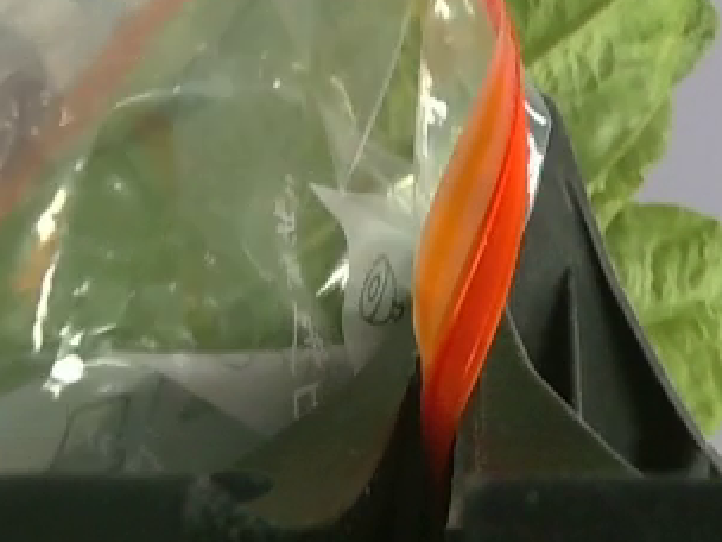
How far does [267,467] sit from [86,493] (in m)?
0.046

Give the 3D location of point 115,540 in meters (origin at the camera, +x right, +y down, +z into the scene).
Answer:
(-0.008, 0.009, 0.034)

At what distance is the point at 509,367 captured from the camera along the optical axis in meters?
0.104

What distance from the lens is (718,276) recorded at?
21.5 centimetres

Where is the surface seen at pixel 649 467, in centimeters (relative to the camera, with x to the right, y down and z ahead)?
(5.9, 4.0, 18.8)

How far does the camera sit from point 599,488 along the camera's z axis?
0.033 meters

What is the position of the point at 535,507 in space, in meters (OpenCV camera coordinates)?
(0.006, 0.008, 0.033)

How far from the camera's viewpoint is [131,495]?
3.5cm

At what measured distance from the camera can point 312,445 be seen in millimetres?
86

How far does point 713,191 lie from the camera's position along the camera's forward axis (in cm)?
70.4

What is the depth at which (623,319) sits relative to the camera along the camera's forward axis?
0.180 m

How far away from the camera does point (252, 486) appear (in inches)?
2.92

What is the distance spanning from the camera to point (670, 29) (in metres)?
0.193
